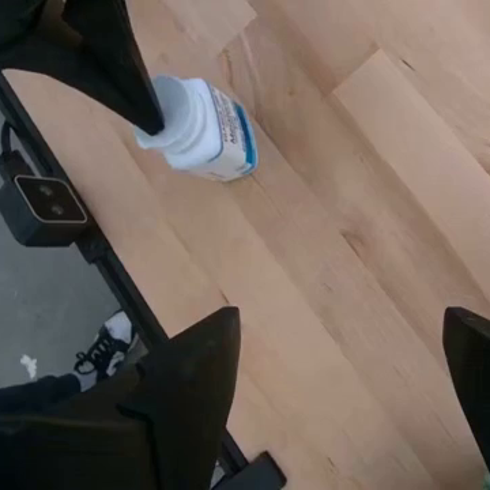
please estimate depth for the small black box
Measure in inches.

It's roughly 12.2 inches from the lens.

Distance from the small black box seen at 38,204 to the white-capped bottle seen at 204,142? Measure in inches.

About 5.9 inches.

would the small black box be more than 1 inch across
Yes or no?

yes

